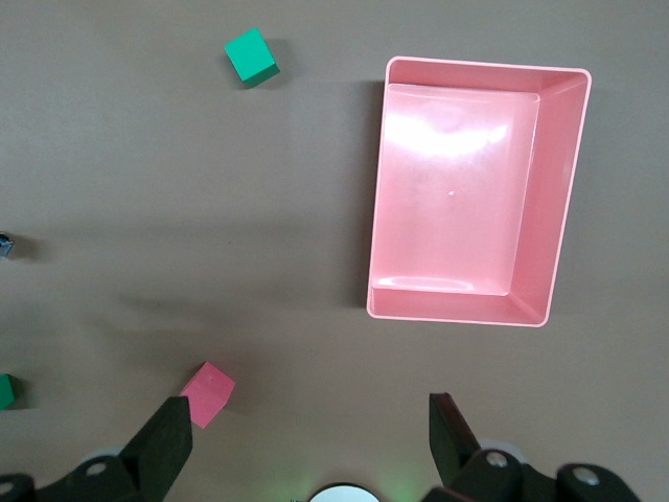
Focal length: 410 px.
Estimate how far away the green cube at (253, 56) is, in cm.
52.9
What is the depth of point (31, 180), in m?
0.59
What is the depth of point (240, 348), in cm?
65.0
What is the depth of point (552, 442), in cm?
68.5
